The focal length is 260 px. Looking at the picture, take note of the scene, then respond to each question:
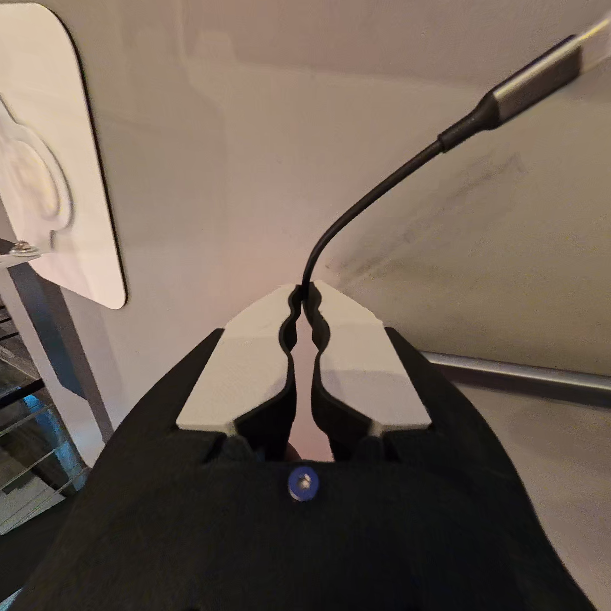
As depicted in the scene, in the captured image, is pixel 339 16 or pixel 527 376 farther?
pixel 527 376

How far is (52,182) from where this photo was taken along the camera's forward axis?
0.220 meters

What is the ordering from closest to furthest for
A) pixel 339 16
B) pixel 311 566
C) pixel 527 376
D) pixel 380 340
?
pixel 311 566 → pixel 380 340 → pixel 339 16 → pixel 527 376

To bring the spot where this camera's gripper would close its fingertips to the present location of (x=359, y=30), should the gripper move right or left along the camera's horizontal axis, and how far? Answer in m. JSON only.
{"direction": "right", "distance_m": 0.023}

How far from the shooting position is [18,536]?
0.706 m

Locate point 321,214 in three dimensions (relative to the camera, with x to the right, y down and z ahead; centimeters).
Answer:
(0.9, -5.3, 14.8)

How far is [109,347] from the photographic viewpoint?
12.48 inches

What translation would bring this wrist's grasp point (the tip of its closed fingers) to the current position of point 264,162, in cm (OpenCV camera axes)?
(-2.4, -7.3, 0.7)

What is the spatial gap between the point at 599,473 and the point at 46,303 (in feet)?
1.811

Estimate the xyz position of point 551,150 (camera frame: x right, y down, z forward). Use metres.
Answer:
(0.097, -0.061, 0.102)

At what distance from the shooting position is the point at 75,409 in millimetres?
463

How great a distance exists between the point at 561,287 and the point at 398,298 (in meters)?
0.071

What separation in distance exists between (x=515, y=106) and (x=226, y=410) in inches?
4.65

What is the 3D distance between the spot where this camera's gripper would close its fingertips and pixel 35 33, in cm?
25.5

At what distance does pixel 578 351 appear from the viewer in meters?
0.124

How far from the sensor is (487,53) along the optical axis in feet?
0.324

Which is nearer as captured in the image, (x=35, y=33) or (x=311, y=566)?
(x=311, y=566)

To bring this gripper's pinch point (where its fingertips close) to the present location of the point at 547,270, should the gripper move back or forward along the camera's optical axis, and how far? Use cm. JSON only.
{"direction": "back", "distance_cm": 2.6}

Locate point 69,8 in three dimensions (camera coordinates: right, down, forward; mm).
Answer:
(-149, -187, 161)

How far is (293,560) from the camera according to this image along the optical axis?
0.040 m

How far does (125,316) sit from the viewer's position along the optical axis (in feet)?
0.901

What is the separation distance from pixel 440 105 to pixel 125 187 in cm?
21.9

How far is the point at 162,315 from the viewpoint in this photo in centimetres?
24.8

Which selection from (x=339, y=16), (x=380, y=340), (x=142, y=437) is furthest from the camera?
(x=339, y=16)

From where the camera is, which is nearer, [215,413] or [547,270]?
[215,413]

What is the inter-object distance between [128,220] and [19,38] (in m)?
0.132
